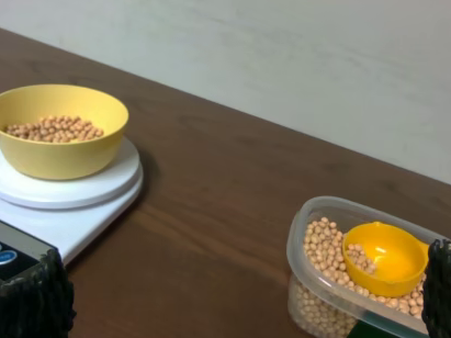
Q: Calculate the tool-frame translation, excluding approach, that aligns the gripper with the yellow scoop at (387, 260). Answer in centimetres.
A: Shift 12.8 centimetres right and 13.8 centimetres down.
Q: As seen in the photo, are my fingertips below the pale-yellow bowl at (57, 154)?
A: Yes.
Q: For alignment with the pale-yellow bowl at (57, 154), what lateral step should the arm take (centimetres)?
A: 14.9 centimetres left or so.
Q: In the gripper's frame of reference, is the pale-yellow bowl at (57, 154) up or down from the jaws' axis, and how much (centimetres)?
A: Shift 4.3 centimetres down.
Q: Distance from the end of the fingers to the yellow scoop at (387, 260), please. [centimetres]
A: Distance is 25.7 centimetres.
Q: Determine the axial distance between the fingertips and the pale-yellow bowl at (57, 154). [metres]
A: It's 0.190 metres.
